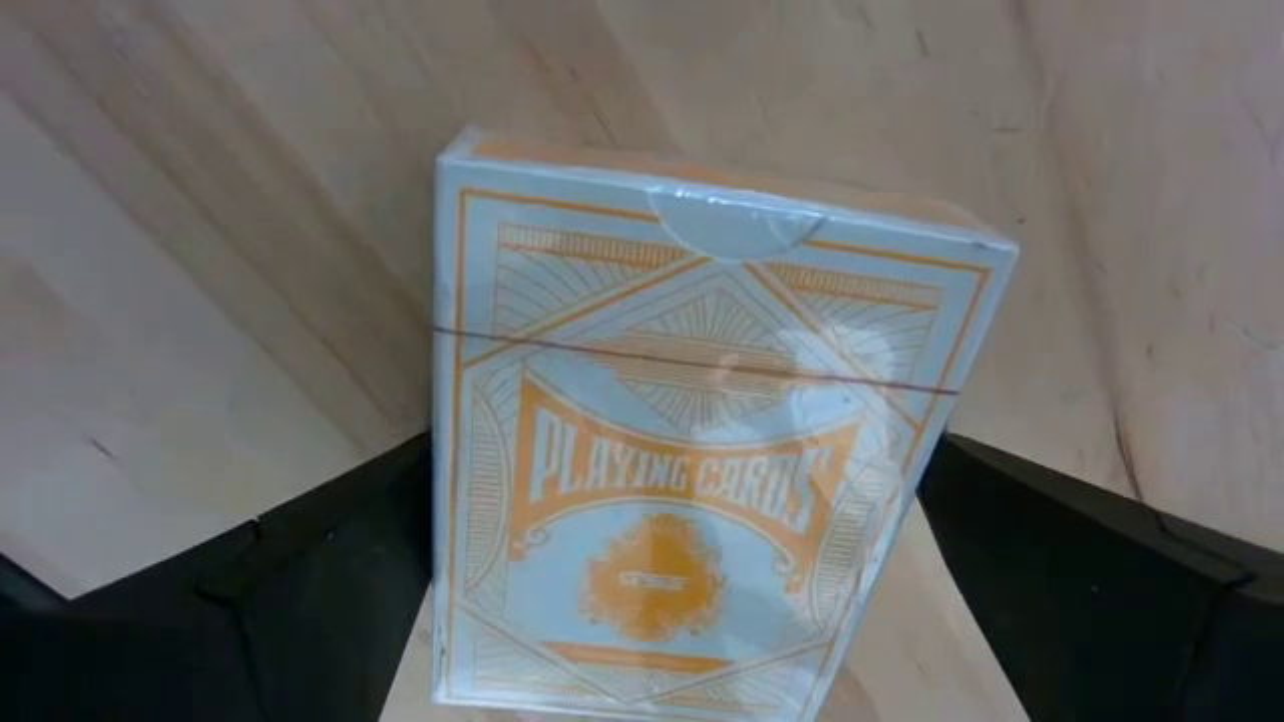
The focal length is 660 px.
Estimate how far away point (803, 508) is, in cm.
8.4
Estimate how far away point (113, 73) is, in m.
0.076
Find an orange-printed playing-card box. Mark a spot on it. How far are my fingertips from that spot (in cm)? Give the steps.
Where the fingertips would meet: at (702, 470), depth: about 10.9 cm
Orange-printed playing-card box: at (693, 402), depth: about 7.7 cm
Ahead = object depth - fingertip depth = 7.7 - 10.9 = -3.2 cm
Right of the fingertips: about -0.4 cm
Down from the fingertips: about -1.3 cm
Distance = sqrt(ahead^2 + right^2 + down^2) = sqrt((-3.2)^2 + (-0.4)^2 + (-1.3)^2) = 3.5 cm
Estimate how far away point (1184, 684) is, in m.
0.062
